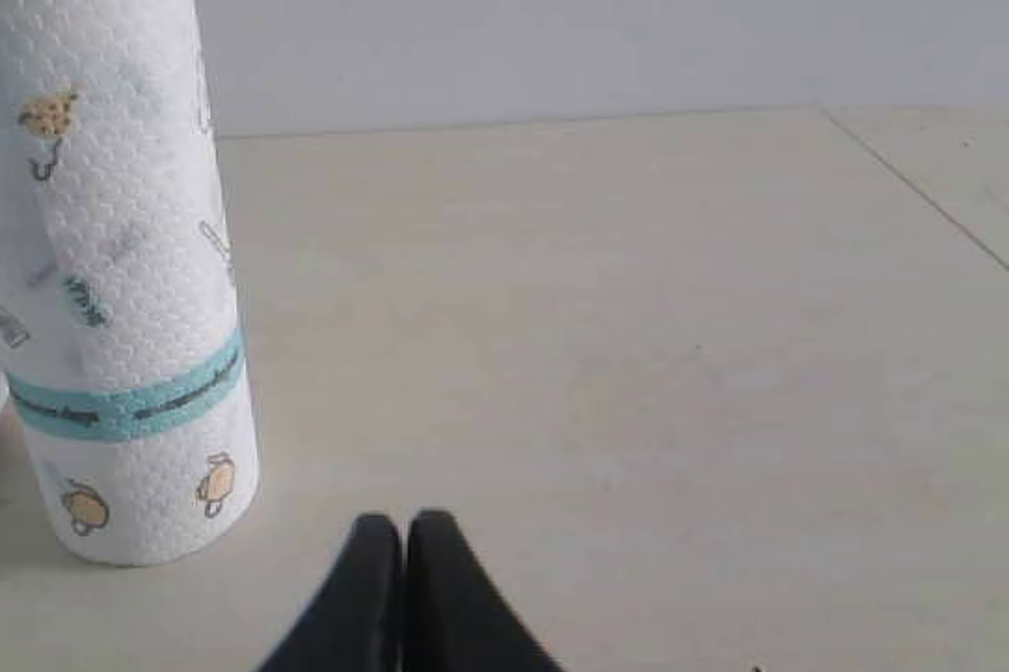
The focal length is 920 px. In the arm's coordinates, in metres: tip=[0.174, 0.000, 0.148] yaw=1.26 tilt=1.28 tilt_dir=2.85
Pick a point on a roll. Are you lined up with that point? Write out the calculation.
Roll: pixel (97, 242)
Where the gripper would land if it went straight down: below the picture
Offset right in the picture ≈ -0.092 m
Offset up in the picture ≈ 0.154 m
Picture right, in the arm's axes = (cos(yaw), sin(yaw)) = (cos(1.26), sin(1.26)) = (0.306, 0.952)
Picture up, in the arm's axes = (-sin(yaw), cos(yaw)) = (-0.952, 0.306)
Move = offset right × picture right + offset up × picture up = -0.092 × (0.306, 0.952) + 0.154 × (-0.952, 0.306) = (-0.175, -0.040) m
New position = tip + move = (0.174, 0.000) + (-0.175, -0.040) = (-0.001, -0.040) m
Length of the move = √((-0.175)² + (-0.040)²) = 0.180 m
Lined up (within 0.02 m)? 0.180 ≥ 0.02, so no
